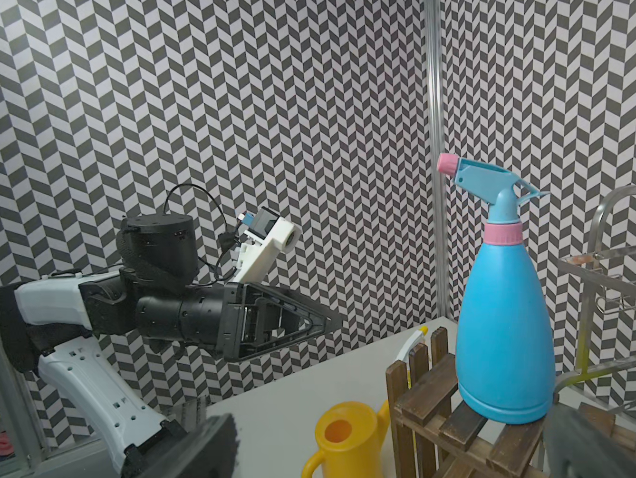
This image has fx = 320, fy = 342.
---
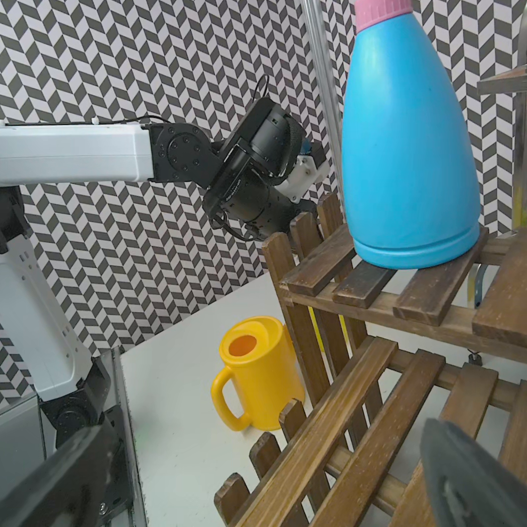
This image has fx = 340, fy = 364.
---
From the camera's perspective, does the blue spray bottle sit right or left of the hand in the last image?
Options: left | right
right

